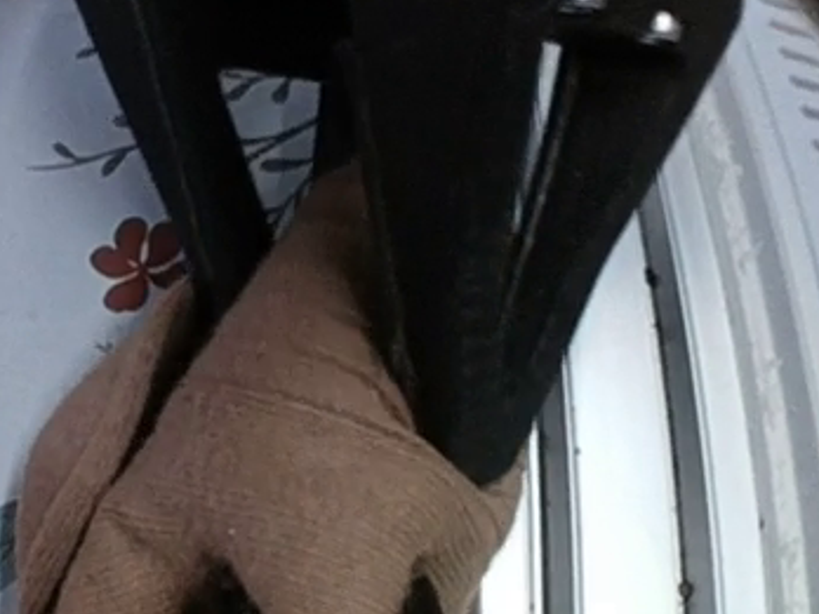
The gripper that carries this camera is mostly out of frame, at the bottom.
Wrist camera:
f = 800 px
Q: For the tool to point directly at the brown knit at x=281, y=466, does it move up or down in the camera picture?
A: up
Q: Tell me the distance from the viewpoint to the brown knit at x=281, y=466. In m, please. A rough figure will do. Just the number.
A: 0.08
